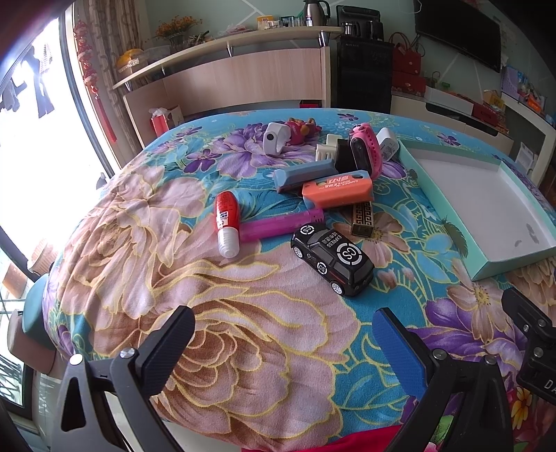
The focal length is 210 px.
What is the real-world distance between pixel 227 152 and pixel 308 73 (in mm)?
1279

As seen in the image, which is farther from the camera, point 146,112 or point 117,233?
point 146,112

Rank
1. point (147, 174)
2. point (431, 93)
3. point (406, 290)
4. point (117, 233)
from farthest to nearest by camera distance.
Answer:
point (431, 93)
point (147, 174)
point (117, 233)
point (406, 290)

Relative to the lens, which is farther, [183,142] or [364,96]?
[364,96]

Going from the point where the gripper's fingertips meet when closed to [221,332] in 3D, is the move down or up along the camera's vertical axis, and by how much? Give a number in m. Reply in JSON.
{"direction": "down", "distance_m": 0.031}

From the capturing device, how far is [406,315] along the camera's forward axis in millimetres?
136

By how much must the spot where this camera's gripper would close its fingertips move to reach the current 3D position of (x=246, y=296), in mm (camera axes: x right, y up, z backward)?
(-28, -6, -33)

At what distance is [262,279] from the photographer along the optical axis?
0.563 feet

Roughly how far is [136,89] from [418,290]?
171.9 cm

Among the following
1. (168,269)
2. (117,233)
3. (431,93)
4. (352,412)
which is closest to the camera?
(352,412)

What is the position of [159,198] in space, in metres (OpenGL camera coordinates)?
(-0.171, 0.065, -0.257)

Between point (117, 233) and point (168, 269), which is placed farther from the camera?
point (117, 233)

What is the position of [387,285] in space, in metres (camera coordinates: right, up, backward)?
(0.085, -0.033, -0.155)

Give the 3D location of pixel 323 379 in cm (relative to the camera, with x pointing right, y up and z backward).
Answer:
(2.7, -8.8, -11.9)

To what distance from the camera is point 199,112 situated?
1.392 m

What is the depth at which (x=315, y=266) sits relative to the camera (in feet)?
0.544

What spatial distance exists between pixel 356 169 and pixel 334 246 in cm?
12.1

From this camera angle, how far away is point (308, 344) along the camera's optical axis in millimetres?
137

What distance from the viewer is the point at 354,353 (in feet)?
0.417

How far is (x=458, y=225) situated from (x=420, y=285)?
0.256 feet

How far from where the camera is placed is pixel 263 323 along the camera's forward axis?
0.149m

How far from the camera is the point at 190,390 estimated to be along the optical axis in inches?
4.65

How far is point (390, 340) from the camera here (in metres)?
0.086

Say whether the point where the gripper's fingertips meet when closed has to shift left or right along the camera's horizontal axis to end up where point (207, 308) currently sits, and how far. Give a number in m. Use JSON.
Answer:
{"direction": "left", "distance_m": 0.060}

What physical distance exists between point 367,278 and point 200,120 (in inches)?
22.75

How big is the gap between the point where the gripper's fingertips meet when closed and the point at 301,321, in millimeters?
30

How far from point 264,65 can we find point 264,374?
5.258 feet
